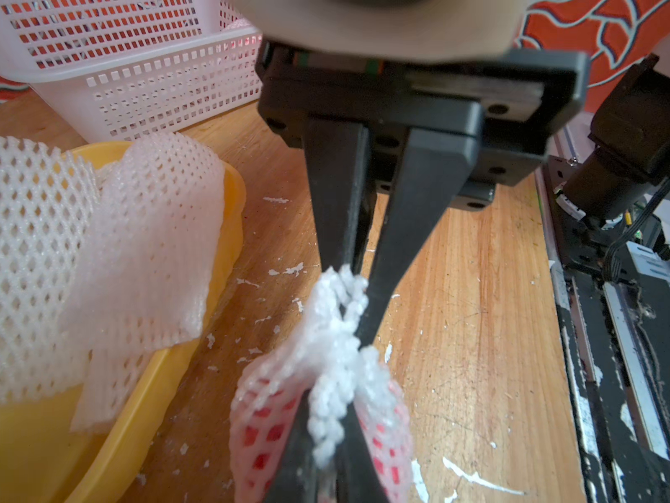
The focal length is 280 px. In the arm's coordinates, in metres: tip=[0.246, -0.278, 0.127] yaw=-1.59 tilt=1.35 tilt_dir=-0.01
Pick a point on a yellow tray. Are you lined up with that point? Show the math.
Yellow tray: pixel (5, 453)
Where the gripper would land if lowered vertically: (333, 492)
Error right in the picture ~ -0.198 m
Error up in the picture ~ 0.015 m
Picture right, in the arm's axes = (cos(yaw), sin(yaw)) = (cos(-1.59), sin(-1.59)) = (-0.019, -1.000)
Picture up, in the arm's axes = (-sin(yaw), cos(yaw)) = (1.000, -0.019)
Move = error right * picture right + error up * picture up = -0.198 * (-0.019, -1.000) + 0.015 * (1.000, -0.019) = (0.019, 0.198) m
Goal = tip + move = (0.246, -0.278) + (0.019, 0.198) = (0.265, -0.080) m
Length of the move = sqrt(0.019**2 + 0.198**2) = 0.199 m
Lined up (within 0.02 m)? 0.199 >= 0.02, so no
